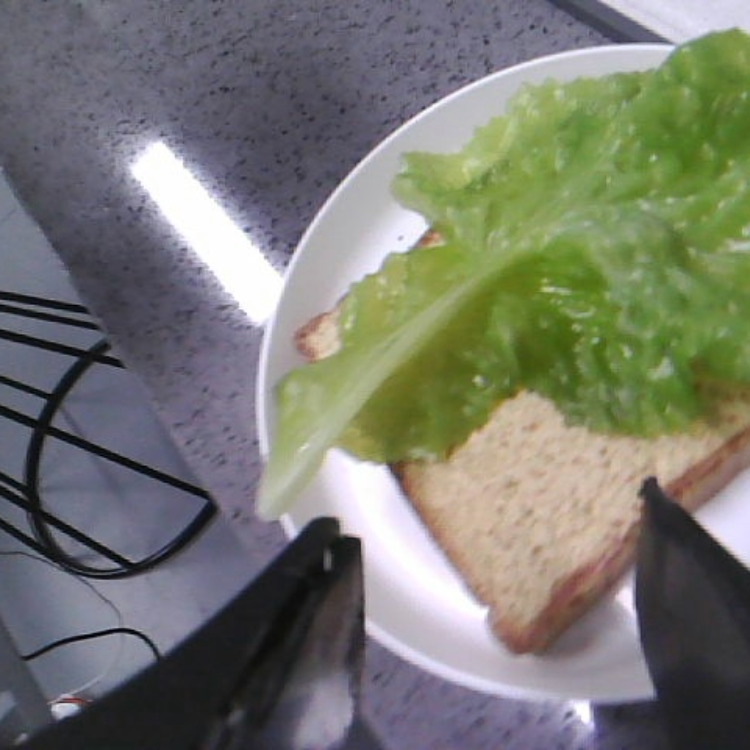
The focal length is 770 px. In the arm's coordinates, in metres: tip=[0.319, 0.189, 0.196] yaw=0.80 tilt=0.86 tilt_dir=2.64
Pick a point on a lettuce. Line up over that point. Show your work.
Lettuce: pixel (694, 219)
Where the gripper would land: (593, 627)
Gap right in the image ≈ 0.037 m
Gap up in the image ≈ 0.085 m
Image right, in the arm's axes = (cos(yaw), sin(yaw)) = (cos(0.80), sin(0.80)) = (0.697, 0.717)
Image up, in the arm's axes = (-sin(yaw), cos(yaw)) = (-0.717, 0.697)
Move = gap right * image right + gap up * image up = 0.037 * (0.697, 0.717) + 0.085 * (-0.717, 0.697) = (-0.035, 0.086) m
New position = tip + move = (0.319, 0.189) + (-0.035, 0.086) = (0.284, 0.275) m
Distance to move = sqrt((-0.035)^2 + 0.086^2) = 0.093 m
Lined up already (within 0.02 m)? 0.093 >= 0.02, so no
